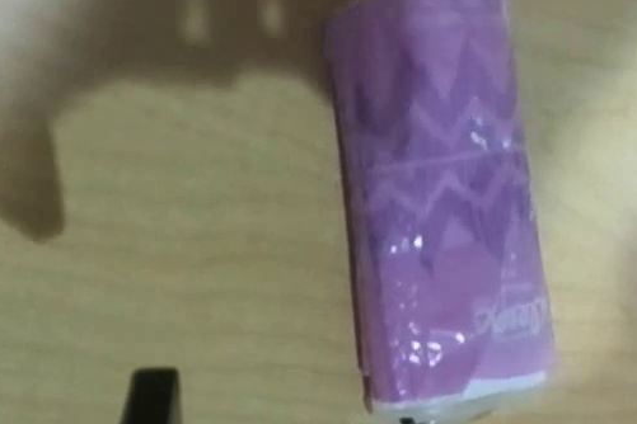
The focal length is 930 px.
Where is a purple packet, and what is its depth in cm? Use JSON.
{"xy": [452, 304], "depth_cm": 24.6}
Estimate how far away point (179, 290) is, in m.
0.23
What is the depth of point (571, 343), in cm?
30.2
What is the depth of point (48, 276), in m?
0.21
